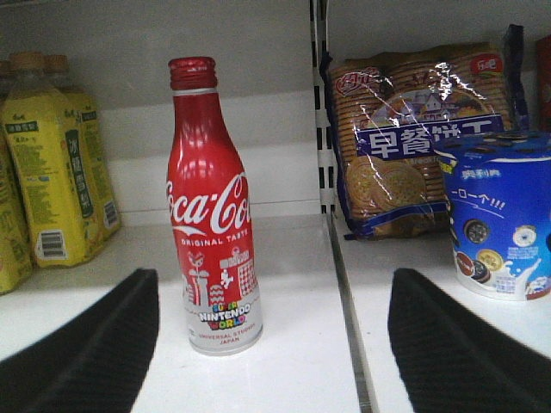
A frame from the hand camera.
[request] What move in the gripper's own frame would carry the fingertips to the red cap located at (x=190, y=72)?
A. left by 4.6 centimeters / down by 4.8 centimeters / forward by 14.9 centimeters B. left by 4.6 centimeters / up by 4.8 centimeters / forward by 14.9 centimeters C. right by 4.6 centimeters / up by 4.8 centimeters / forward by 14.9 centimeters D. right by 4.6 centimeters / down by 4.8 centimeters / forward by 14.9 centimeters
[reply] B
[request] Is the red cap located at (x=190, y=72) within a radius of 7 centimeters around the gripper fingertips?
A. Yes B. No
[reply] B
